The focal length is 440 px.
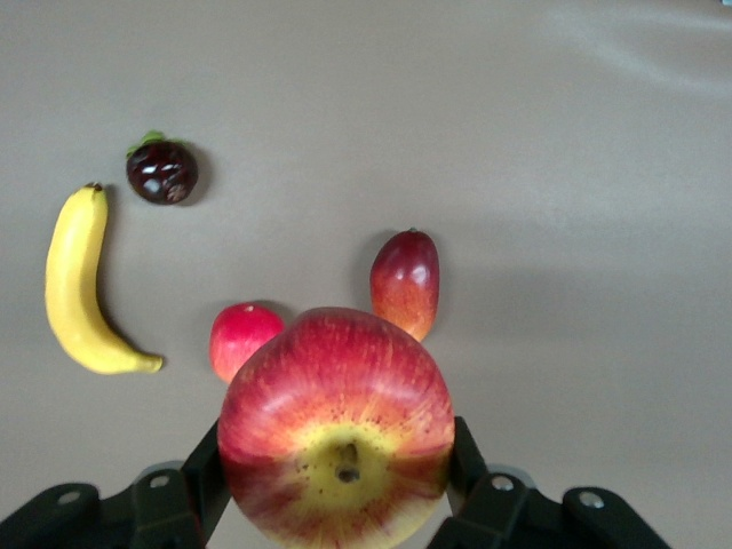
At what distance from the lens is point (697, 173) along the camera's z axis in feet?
1.523

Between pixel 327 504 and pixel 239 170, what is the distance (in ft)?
1.245

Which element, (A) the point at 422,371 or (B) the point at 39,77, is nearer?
(A) the point at 422,371

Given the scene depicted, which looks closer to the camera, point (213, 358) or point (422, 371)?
point (422, 371)

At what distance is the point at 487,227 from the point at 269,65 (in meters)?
0.269

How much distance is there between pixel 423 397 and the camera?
122 mm

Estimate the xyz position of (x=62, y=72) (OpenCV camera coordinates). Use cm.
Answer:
(-29.0, -19.5, 41.5)

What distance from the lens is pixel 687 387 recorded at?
49.9 cm

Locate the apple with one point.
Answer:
(335, 430)

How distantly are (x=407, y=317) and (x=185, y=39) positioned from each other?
1.104 feet

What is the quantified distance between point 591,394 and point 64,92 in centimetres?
62.6

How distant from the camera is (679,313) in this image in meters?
0.486

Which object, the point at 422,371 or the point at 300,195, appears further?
the point at 300,195

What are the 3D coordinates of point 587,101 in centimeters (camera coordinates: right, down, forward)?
(22.1, -18.1, 44.7)

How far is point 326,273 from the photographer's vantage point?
45.9 cm

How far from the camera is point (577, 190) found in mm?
460

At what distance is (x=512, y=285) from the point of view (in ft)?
1.546

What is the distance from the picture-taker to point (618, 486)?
20.21 inches
